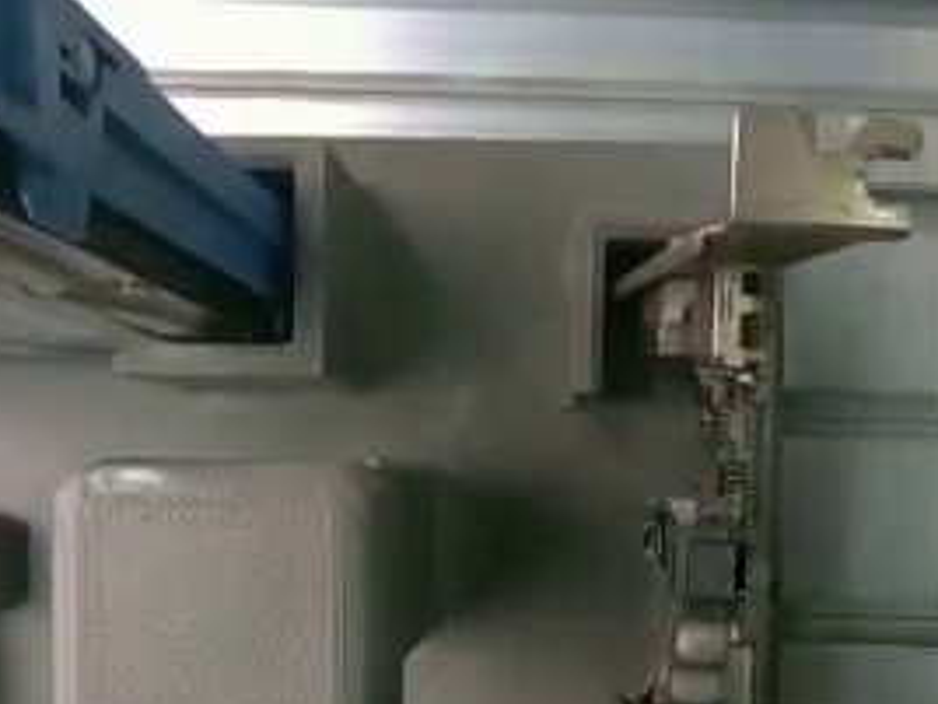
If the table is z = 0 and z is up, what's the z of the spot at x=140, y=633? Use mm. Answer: 143
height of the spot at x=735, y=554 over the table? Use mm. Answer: 75
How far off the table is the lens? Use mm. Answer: 262
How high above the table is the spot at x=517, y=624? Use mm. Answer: 0
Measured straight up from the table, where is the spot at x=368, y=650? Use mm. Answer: 140
